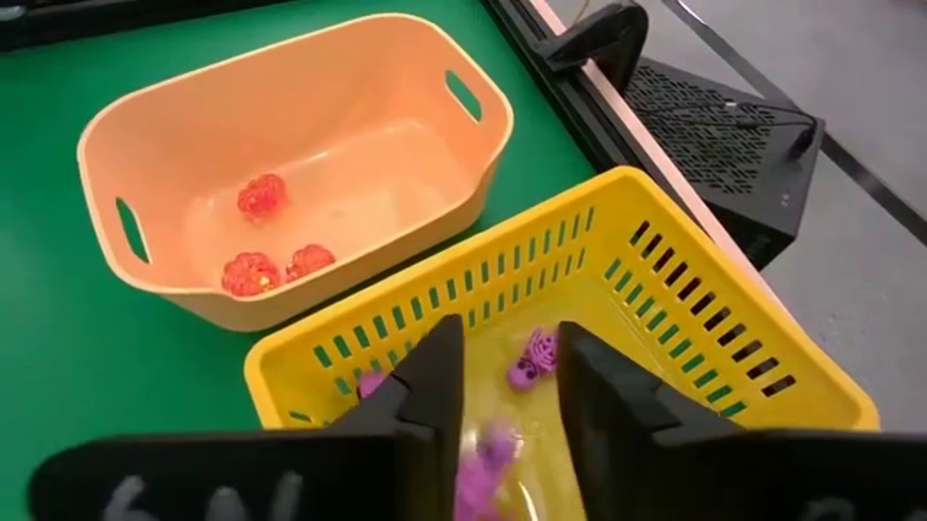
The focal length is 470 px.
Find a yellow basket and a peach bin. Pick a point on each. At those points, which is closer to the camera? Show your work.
Yellow basket: pixel (695, 311), depth ~ 17.7 cm
Peach bin: pixel (291, 89), depth ~ 22.1 cm
Compare the depths: 17.7 < 22.1
Answer: yellow basket
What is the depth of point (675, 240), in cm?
17.4
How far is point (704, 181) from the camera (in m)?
0.620
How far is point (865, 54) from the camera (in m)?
1.646
